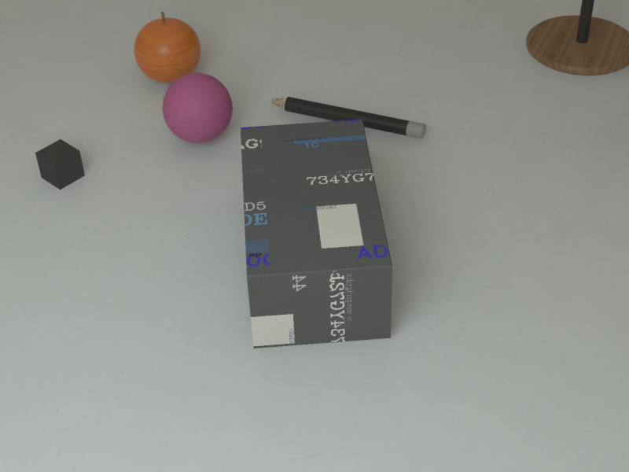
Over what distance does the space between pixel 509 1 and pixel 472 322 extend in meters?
0.46

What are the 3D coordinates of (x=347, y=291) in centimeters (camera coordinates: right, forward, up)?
(2.1, 66.1, -3.5)

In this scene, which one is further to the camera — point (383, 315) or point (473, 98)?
point (473, 98)

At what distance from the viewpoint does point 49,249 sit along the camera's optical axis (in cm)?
77.2

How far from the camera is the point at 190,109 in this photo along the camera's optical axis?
831 millimetres

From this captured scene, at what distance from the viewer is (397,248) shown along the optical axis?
762 mm

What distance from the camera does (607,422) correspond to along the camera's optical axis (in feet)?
2.08

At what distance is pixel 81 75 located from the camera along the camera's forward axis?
3.152 feet

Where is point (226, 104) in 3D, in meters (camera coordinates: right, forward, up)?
(-0.072, 0.845, 0.107)

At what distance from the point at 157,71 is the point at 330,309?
346mm

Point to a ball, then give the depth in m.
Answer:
(197, 108), 0.831 m

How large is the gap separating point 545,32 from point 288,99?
0.870 feet

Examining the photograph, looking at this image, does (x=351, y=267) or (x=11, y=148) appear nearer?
(x=351, y=267)

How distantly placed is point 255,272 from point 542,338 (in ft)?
0.65

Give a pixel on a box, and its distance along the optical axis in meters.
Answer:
[314,235], 0.674 meters

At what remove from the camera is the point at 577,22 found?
0.99m

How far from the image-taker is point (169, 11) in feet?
3.45

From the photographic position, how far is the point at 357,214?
0.69m

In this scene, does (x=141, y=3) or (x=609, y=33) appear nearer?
(x=609, y=33)
